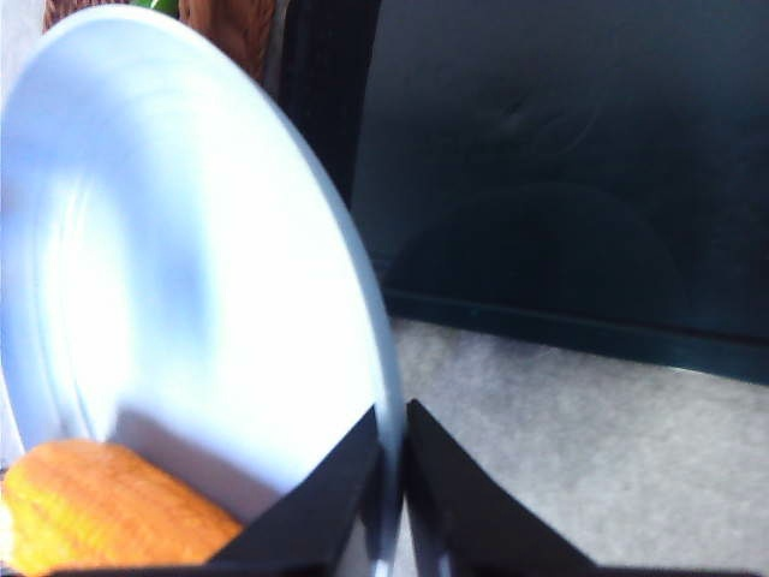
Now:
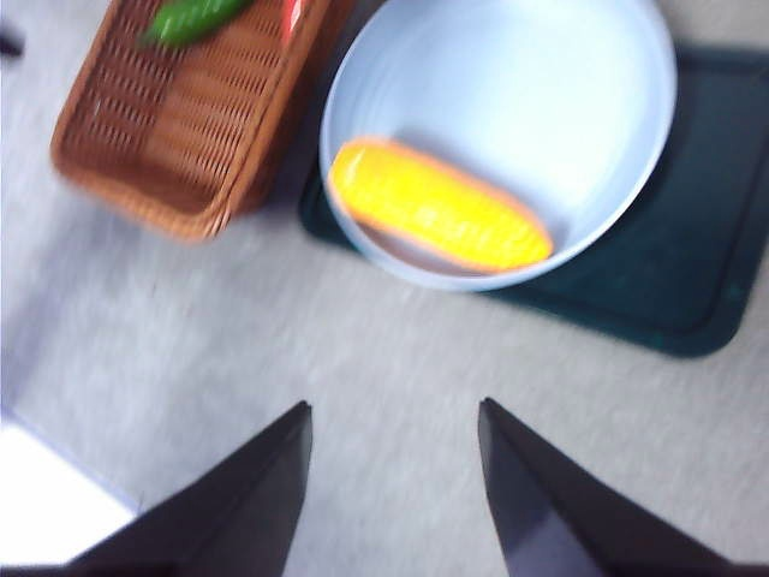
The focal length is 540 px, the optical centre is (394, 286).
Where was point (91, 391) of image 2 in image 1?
hidden
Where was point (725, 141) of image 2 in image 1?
out of view
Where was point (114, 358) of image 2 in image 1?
hidden
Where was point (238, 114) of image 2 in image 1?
hidden
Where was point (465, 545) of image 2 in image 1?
out of view
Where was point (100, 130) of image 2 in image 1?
hidden
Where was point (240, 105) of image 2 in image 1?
hidden
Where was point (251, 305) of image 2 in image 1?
hidden
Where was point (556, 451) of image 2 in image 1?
on the gripper
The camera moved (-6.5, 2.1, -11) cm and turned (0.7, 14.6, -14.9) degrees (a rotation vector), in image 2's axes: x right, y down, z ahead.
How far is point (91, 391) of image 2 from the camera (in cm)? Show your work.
Match in image 1: hidden, so can't triangulate
Depth by eye: about 43.2 cm
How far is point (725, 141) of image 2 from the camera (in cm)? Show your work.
Match in image 1: out of view, so can't triangulate
Depth by eye: about 27.4 cm
